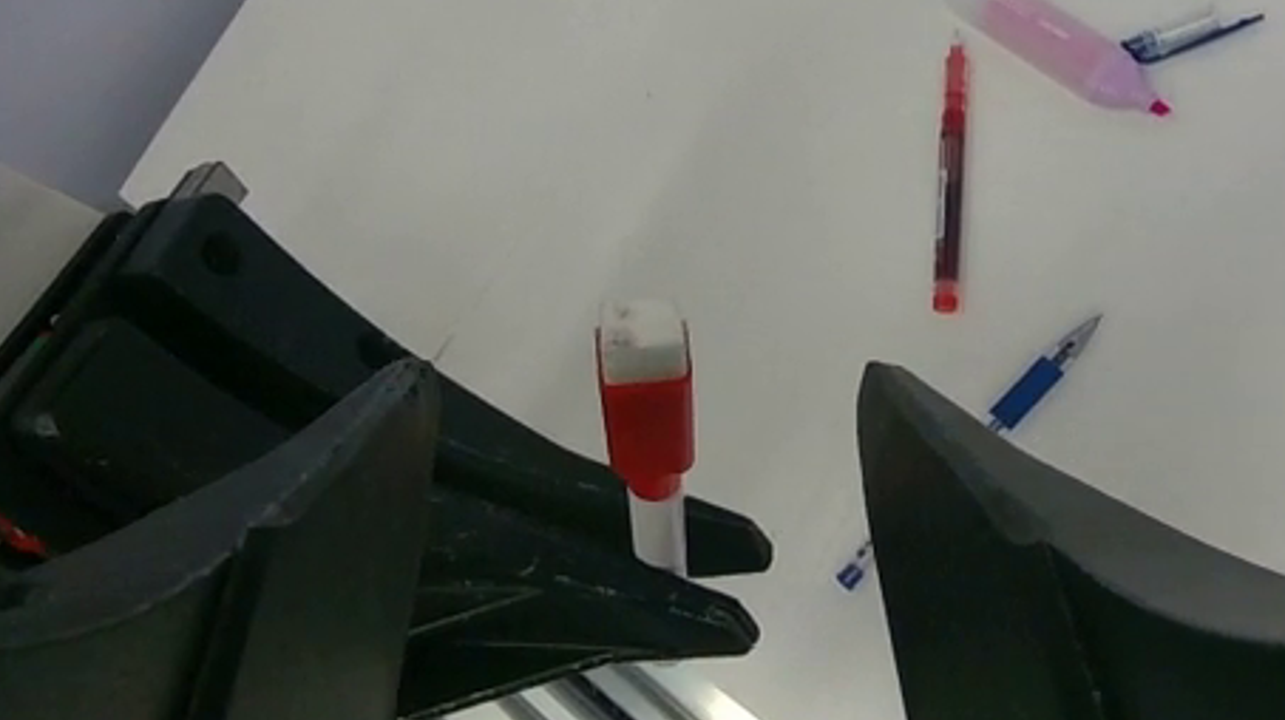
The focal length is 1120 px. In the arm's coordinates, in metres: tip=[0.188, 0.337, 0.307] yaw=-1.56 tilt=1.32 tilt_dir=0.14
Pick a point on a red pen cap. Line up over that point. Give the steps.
Red pen cap: at (642, 341)
Going straight down, the gripper lands at: (645, 391)
Offset right in the image ≈ -0.001 m
Offset up in the image ≈ 0.007 m
Image right, in the arm's axes = (cos(yaw), sin(yaw)) = (cos(-1.56), sin(-1.56)) = (0.011, -1.000)
Image up, in the arm's axes = (-sin(yaw), cos(yaw)) = (1.000, 0.011)
Move = offset right · image right + offset up · image up = -0.001 · (0.011, -1.000) + 0.007 · (1.000, 0.011) = (0.007, 0.001) m
Goal = tip + move = (0.188, 0.337) + (0.007, 0.001) = (0.195, 0.338) m
Distance to move = √(0.007² + 0.001²) = 0.007 m
Lined up to begin with (within 0.02 m)? 0.007 < 0.02, so yes
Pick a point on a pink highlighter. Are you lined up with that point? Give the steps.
Pink highlighter: at (991, 1)
Going straight down, the gripper lands at: (645, 391)
Offset right in the image ≈ 0.022 m
Offset up in the image ≈ 0.239 m
Image right, in the arm's axes = (cos(yaw), sin(yaw)) = (cos(-1.56), sin(-1.56)) = (0.011, -1.000)
Image up, in the arm's axes = (-sin(yaw), cos(yaw)) = (1.000, 0.011)
Move = offset right · image right + offset up · image up = 0.022 · (0.011, -1.000) + 0.239 · (1.000, 0.011) = (0.239, -0.019) m
Goal = tip + move = (0.188, 0.337) + (0.239, -0.019) = (0.427, 0.318) m
Distance to move = √(0.239² + (-0.019)²) = 0.240 m
Lined up (within 0.02 m)? 0.240 ≥ 0.02, so no
